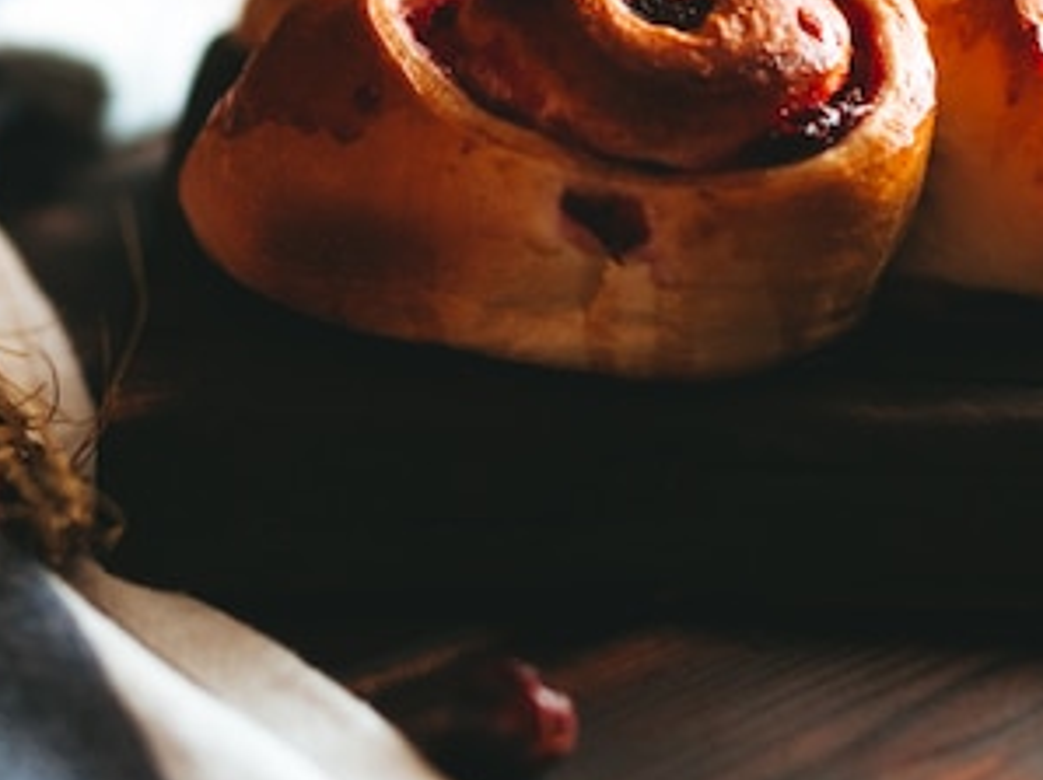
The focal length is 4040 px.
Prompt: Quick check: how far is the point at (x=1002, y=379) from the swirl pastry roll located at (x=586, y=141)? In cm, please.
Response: 5.6cm

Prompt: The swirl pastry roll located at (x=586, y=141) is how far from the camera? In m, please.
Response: 0.452m

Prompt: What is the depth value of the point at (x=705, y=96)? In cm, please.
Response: 44.8cm

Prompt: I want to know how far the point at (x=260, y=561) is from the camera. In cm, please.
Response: 46.2cm

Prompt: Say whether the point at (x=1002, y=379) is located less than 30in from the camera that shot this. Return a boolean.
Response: True

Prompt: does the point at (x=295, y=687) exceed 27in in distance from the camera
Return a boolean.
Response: False

